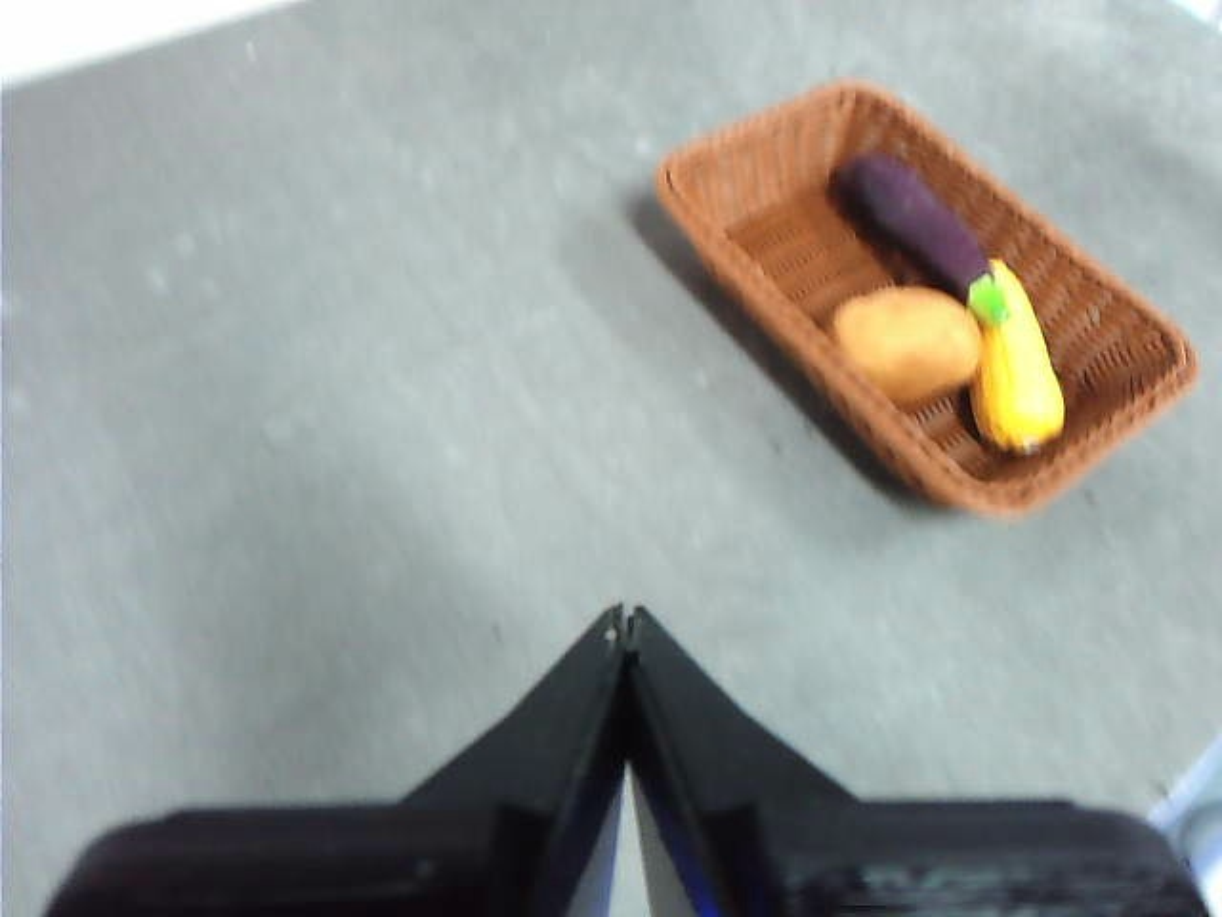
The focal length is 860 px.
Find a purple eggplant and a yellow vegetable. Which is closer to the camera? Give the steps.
Purple eggplant: at (915, 214), depth ≈ 54.6 cm
Yellow vegetable: at (1016, 369), depth ≈ 48.8 cm
Depths: 48.8 < 54.6
Answer: yellow vegetable
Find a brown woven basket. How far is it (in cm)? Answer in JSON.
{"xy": [764, 218], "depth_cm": 60.1}
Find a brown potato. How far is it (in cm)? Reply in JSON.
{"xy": [907, 342], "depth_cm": 48.4}
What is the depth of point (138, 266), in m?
0.537
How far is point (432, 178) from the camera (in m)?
0.603
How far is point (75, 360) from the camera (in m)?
0.496
